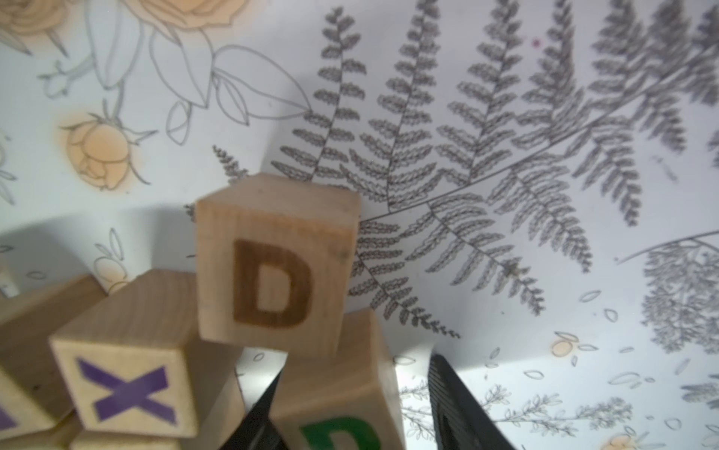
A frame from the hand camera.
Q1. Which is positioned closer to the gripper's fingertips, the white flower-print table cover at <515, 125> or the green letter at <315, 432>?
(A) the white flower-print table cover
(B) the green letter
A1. B

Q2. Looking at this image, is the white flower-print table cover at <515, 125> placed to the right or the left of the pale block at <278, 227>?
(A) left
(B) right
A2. B

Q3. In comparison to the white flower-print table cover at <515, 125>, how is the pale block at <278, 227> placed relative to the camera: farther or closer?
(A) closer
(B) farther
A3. A

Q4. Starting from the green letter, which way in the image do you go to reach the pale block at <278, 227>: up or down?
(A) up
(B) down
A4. A

